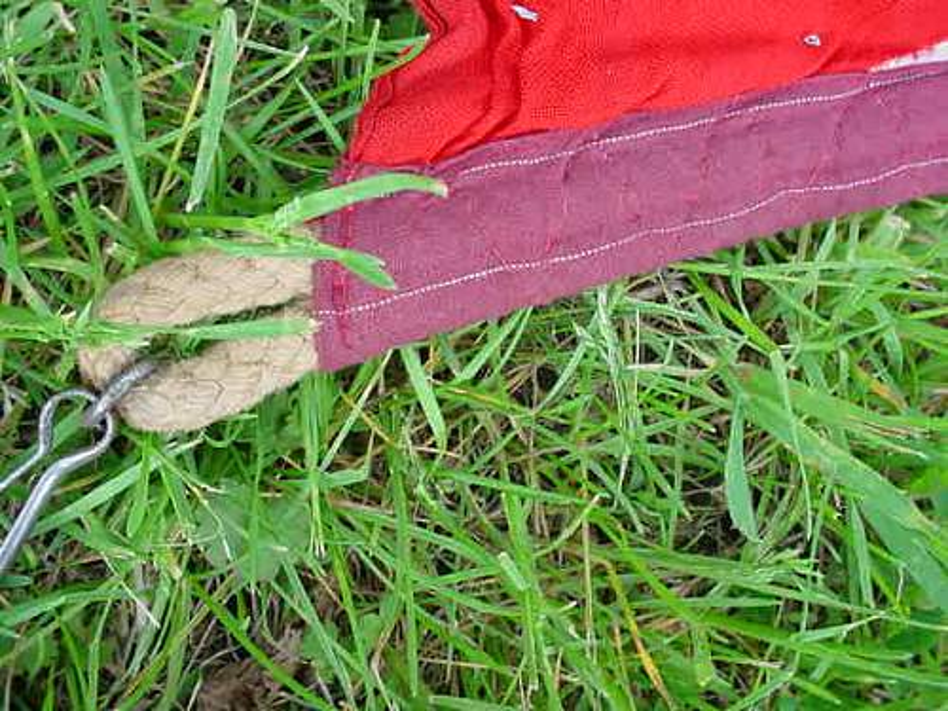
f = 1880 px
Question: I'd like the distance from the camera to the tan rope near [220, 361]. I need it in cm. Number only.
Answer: 64.5

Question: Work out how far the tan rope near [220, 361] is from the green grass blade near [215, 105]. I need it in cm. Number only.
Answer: 8.7

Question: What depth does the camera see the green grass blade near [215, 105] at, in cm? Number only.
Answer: 64.1

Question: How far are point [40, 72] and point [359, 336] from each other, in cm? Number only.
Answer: 14.6

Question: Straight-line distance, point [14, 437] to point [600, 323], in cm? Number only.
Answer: 22.2

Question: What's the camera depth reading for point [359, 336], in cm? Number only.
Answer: 65.4

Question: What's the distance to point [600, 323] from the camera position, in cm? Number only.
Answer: 71.7

